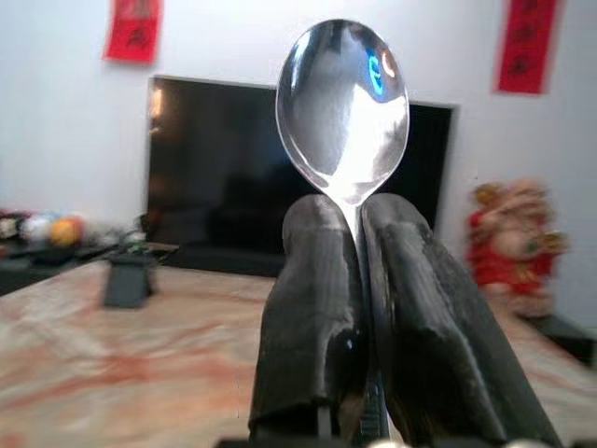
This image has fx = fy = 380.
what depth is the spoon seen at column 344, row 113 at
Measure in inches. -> 4.3 inches
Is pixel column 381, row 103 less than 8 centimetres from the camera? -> No
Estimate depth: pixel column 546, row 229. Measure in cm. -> 102.7 centimetres
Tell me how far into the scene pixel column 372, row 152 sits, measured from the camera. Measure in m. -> 0.108 metres
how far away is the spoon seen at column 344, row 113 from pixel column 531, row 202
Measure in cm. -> 110.1 centimetres
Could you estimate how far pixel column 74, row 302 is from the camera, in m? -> 0.610 metres
